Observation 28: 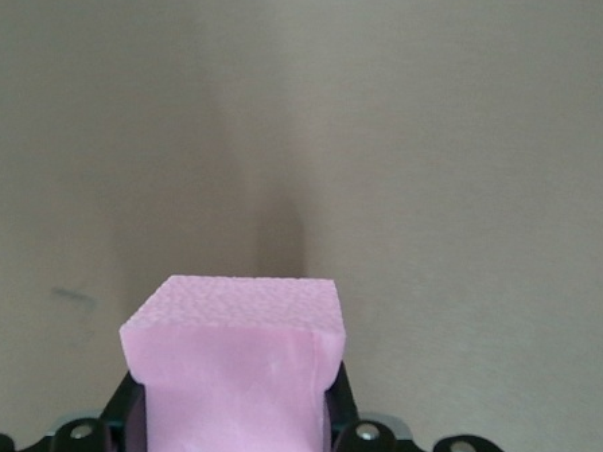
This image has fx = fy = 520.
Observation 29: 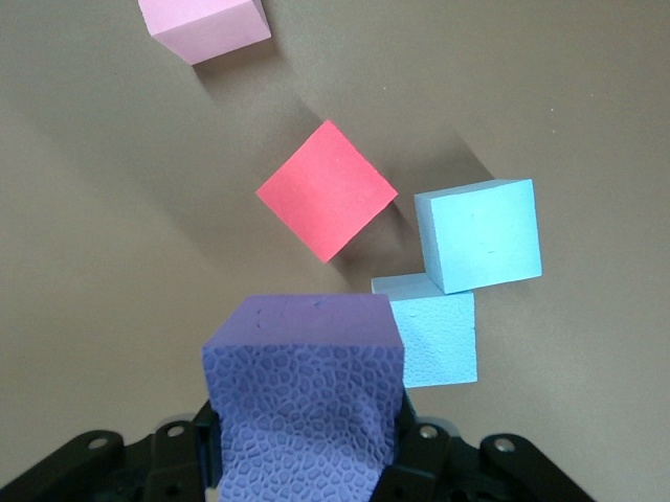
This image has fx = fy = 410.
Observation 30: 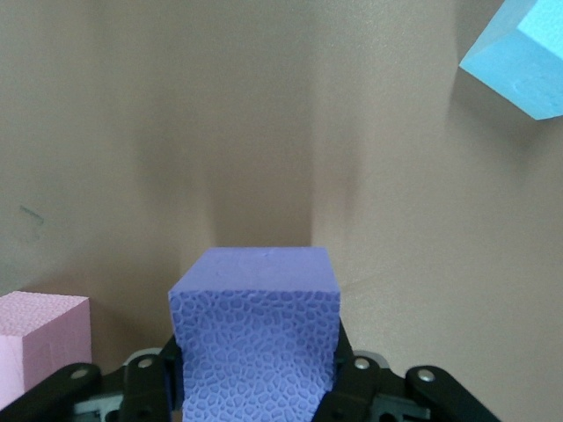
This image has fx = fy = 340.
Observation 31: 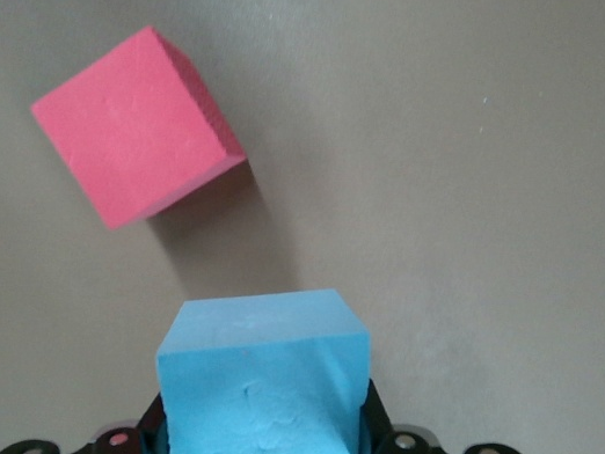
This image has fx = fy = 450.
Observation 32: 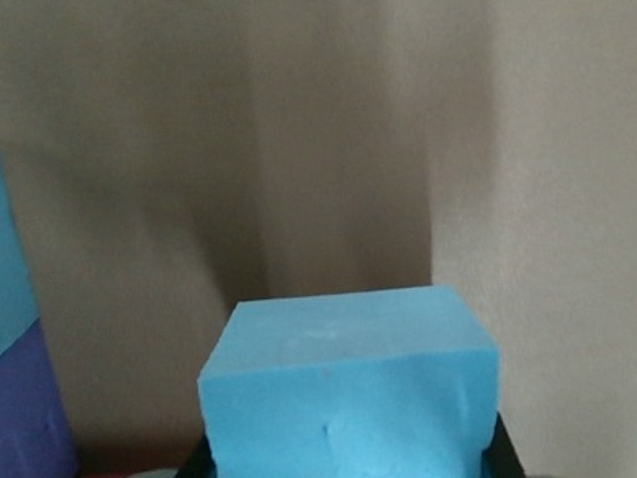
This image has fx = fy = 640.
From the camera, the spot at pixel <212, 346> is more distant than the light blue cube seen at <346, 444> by 0.08m.
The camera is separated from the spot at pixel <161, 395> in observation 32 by 0.22m.
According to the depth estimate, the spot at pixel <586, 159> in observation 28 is 0.21m from the camera.
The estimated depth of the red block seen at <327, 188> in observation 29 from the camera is 0.24m.
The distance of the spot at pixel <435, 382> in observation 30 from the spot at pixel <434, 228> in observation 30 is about 0.14m.
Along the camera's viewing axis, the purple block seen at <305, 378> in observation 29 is 0.12m out.
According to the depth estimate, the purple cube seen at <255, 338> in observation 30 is 0.13m from the camera.
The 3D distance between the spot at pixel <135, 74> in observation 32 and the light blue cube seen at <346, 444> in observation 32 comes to 0.12m.
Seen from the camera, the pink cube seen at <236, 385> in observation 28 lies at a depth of 0.14m.
